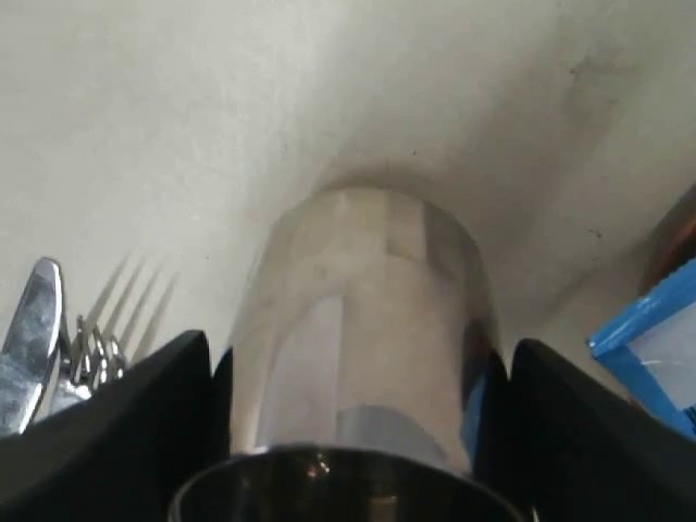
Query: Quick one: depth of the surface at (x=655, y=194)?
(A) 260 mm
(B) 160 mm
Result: (B) 160 mm
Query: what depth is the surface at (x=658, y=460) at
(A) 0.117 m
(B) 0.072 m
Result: (B) 0.072 m
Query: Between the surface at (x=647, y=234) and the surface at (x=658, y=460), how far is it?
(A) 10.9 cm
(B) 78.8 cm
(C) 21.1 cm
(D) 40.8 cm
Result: (A) 10.9 cm
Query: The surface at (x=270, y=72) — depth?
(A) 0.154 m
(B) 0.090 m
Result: (A) 0.154 m
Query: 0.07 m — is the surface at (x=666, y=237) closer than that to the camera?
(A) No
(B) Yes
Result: (A) No
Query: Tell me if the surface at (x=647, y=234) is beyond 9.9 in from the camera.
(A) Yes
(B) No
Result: (B) No
